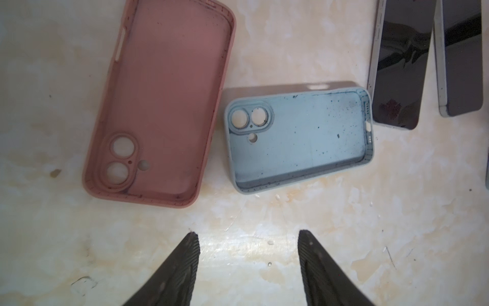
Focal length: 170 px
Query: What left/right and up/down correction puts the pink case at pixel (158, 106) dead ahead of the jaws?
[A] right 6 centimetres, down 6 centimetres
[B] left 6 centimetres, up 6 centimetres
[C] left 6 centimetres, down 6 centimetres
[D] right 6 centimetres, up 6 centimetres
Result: B
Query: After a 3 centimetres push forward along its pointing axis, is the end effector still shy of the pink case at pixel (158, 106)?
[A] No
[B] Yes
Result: B
